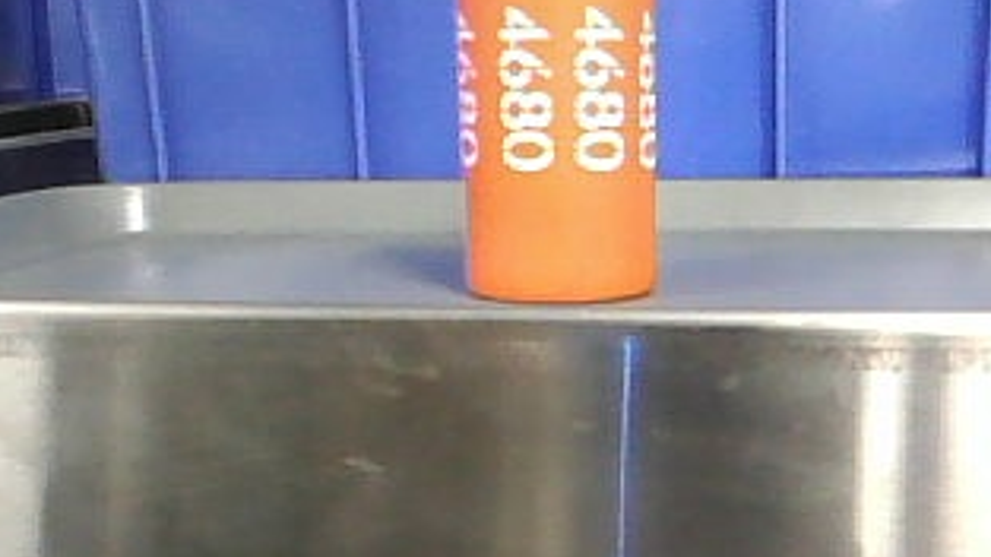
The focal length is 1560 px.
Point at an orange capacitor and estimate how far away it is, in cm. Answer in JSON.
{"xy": [555, 4], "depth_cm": 34.7}
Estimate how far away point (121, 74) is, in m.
0.518
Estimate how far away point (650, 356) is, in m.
0.256
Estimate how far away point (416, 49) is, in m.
0.511
